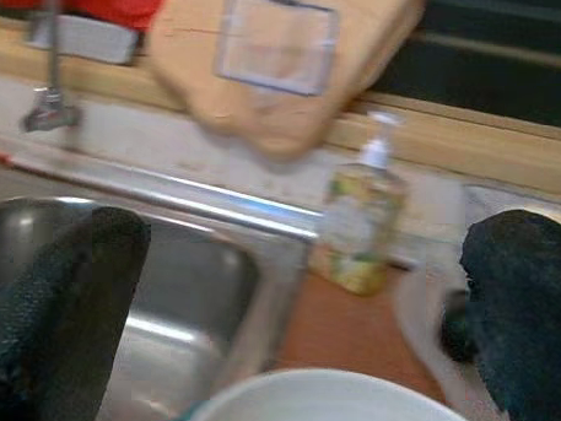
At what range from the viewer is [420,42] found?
624 mm

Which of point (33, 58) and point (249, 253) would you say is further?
point (33, 58)

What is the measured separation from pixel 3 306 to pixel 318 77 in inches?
20.67

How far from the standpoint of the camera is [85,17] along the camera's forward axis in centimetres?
68.8

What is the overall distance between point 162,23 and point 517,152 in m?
0.469

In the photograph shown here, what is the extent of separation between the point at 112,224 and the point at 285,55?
0.507 metres

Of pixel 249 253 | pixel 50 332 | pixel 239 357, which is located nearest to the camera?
pixel 50 332

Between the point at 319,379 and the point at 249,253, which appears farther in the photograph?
the point at 249,253

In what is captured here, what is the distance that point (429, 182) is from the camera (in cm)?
60.3

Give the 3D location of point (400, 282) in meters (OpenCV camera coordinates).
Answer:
(0.123, 0.074, 0.518)

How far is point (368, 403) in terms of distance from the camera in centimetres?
27.1

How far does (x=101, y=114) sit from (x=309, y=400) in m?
0.543

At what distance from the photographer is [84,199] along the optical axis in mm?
614

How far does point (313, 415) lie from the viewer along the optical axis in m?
0.267

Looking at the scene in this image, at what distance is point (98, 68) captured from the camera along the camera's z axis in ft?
2.226

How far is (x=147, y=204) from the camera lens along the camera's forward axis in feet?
2.065

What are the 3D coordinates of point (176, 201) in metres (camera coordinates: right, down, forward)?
(-0.137, -0.012, 0.641)

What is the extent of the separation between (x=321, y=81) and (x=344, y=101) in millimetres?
57

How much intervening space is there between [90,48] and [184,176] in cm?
23.5

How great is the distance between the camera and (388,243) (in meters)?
0.514

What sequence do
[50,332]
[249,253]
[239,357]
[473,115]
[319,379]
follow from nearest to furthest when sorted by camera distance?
[50,332] < [319,379] < [239,357] < [249,253] < [473,115]

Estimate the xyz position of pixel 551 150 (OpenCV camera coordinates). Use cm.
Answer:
(32.9, -7.4, 60.2)

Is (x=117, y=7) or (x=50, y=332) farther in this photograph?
(x=117, y=7)
